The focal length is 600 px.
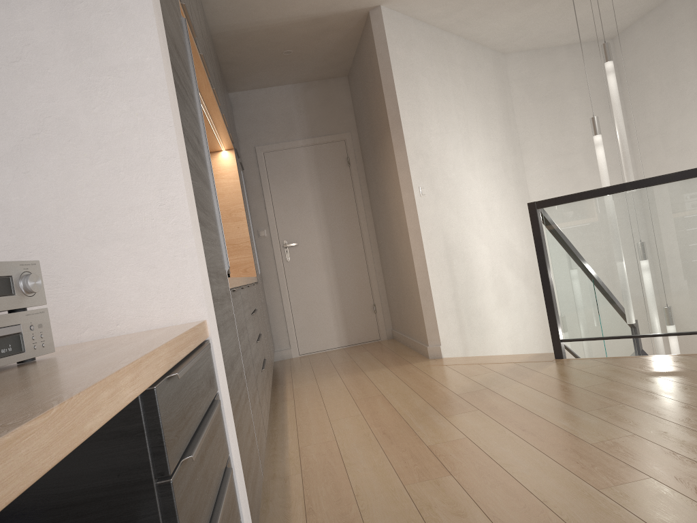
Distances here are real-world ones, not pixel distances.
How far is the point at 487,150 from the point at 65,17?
4.70m

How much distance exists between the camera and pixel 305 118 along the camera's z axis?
6.07 m

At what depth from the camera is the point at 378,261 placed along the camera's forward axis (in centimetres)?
612

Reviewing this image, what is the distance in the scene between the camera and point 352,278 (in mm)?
6084

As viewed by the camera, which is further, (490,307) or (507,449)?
(490,307)

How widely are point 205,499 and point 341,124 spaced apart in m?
5.39

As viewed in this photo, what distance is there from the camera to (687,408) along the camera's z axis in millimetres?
2459

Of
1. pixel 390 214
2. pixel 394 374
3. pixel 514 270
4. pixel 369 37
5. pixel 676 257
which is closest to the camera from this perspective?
pixel 676 257

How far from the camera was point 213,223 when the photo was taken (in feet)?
6.58

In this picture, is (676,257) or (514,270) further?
(514,270)

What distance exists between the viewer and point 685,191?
3291 millimetres

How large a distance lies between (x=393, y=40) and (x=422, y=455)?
330cm

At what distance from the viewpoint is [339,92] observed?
20.1 ft

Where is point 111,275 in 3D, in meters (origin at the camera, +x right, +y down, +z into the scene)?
(-0.55, 0.03, 1.41)

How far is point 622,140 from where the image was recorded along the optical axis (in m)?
4.42

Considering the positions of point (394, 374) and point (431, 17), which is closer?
point (394, 374)

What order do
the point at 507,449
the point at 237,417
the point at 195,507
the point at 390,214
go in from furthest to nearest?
the point at 390,214 > the point at 507,449 > the point at 237,417 > the point at 195,507

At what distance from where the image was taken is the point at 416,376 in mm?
4051

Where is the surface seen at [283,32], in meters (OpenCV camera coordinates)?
(-0.51, -1.80, 4.73)

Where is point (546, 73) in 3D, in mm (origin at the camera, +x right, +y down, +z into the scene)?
(2092, -1985, 6365)

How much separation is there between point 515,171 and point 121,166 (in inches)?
206

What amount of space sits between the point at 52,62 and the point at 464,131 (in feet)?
14.3

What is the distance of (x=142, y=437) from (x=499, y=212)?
5201mm
